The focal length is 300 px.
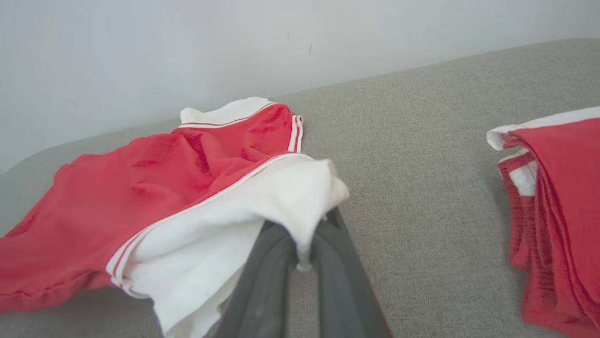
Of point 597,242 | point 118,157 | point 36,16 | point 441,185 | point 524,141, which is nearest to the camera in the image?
point 597,242

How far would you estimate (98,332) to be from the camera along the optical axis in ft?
0.80

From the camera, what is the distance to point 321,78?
22.23 inches

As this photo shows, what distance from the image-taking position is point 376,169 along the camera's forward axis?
10.51 inches

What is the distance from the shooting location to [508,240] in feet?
0.65

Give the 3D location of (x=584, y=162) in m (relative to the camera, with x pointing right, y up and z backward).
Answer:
(0.161, 0.003, -0.155)

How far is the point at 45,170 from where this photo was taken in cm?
47.2

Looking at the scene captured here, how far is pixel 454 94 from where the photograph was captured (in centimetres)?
31.7

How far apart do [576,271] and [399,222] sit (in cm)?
10.9

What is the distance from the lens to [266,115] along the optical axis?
364 mm

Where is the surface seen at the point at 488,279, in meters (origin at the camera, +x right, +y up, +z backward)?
(0.122, -0.072, -0.187)

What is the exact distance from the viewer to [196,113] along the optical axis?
0.43 metres

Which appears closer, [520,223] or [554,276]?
[554,276]

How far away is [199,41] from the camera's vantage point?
1.747 ft

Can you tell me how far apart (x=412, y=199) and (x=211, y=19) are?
459 mm

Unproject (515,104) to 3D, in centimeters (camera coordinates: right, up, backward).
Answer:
(21.8, 6.5, -28.2)

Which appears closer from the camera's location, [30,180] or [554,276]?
[554,276]

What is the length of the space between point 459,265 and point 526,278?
0.127 feet

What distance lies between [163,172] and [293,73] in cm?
33.0

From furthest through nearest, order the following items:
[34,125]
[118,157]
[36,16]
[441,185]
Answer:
[34,125] → [36,16] → [118,157] → [441,185]

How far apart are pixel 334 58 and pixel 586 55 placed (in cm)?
36.0

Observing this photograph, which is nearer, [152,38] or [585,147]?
[585,147]

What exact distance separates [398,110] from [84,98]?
2.231 feet
